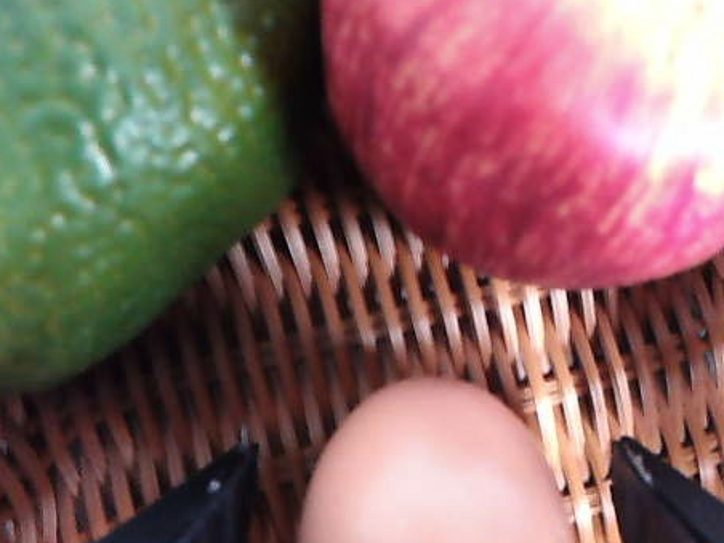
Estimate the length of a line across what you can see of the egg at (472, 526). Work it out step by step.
Actual span ≈ 4.1 cm
Edges: (300, 526), (569, 526)
Span in pixels = 569 − 300 = 269 px
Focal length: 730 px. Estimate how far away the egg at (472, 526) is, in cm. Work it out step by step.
Distance = focal length × actual span ÷ span in pixels = 730 × 4.1 ÷ 269 = 11.1 cm
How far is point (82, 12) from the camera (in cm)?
7.9
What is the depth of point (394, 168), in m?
0.086
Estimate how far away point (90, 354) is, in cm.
10.0
